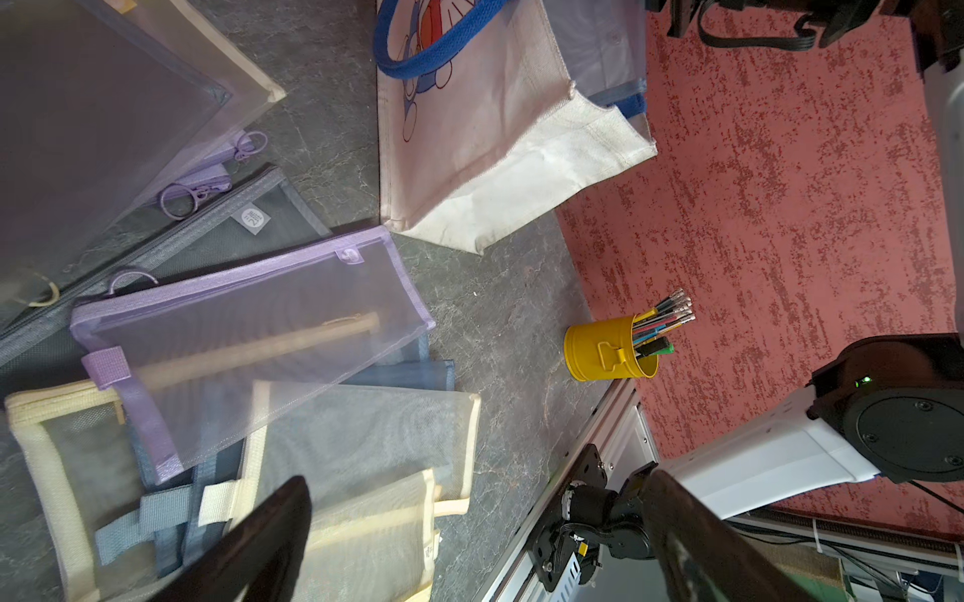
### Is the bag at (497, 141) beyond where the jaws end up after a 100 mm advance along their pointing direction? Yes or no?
yes

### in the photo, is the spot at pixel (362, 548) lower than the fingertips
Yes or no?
yes

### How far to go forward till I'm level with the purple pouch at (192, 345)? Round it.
14 cm

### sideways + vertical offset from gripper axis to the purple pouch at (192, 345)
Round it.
left 20 cm and down 5 cm

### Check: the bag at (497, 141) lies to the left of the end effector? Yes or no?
no

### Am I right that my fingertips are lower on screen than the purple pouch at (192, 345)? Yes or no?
yes

